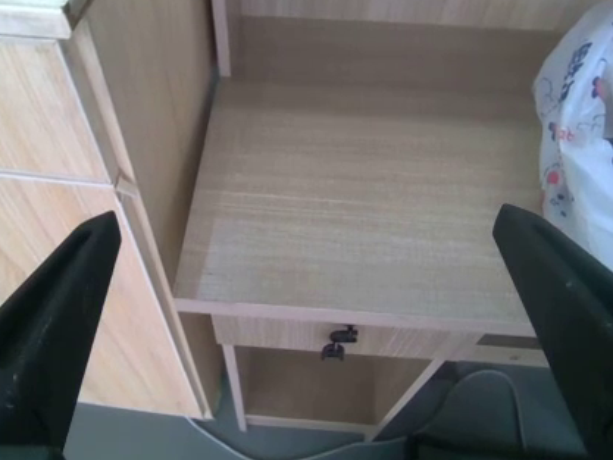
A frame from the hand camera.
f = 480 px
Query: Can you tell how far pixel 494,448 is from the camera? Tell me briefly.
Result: 100.4 centimeters.
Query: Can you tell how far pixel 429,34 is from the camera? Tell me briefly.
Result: 66.9 centimeters.
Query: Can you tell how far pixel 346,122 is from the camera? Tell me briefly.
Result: 55.7 centimeters.
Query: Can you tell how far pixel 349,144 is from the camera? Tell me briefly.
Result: 53.7 centimeters.
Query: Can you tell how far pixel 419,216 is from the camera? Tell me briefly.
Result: 48.8 centimeters.
